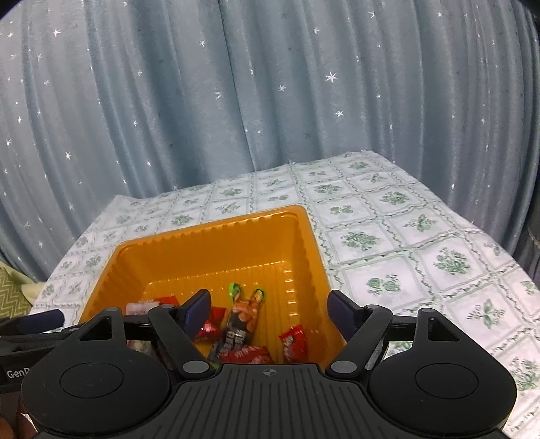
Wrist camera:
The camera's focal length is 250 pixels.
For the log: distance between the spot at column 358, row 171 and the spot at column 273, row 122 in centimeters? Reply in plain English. I get 27.3 centimeters.
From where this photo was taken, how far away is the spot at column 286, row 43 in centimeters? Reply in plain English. The camera is 52.5 centimeters from the spot at column 286, row 43.
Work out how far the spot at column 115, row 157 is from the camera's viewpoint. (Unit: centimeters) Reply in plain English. Close to 61.8 centimeters.
